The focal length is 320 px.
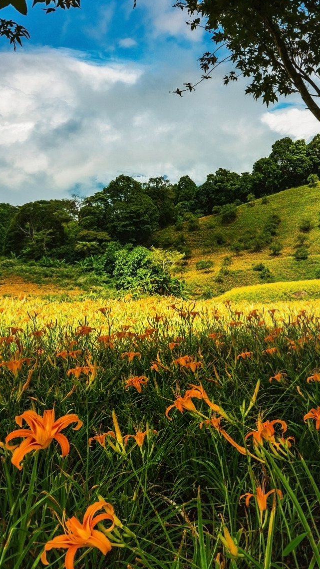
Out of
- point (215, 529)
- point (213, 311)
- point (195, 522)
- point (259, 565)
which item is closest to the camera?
point (259, 565)

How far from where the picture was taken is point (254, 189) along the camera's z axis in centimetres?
4033

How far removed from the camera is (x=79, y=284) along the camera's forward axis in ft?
46.4

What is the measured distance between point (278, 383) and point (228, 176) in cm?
4094

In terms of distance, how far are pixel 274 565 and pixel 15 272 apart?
17519mm

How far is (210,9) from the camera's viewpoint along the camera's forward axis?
2802 mm

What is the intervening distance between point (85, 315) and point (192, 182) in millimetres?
44564

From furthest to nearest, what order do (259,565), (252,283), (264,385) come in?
(252,283) > (264,385) > (259,565)

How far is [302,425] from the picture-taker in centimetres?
134

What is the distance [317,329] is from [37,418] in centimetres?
253

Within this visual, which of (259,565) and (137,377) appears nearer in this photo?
(259,565)

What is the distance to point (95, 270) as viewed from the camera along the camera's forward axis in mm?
17331

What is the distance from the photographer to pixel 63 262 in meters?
22.0

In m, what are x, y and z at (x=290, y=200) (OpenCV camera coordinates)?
(12.23, -7.90, 30.19)

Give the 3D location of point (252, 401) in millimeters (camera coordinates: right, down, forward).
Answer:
(246, 309, 864)

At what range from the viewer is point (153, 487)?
1.08 meters

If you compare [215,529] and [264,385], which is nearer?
[215,529]

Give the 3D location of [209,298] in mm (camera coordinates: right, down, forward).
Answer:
(2175, 592, 14270)

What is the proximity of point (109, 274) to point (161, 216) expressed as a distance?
17.8 m

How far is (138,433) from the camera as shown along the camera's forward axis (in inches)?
30.3

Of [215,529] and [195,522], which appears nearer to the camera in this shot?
[215,529]

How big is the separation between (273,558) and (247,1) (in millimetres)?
3596

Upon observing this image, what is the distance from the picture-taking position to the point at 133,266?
13.0 m
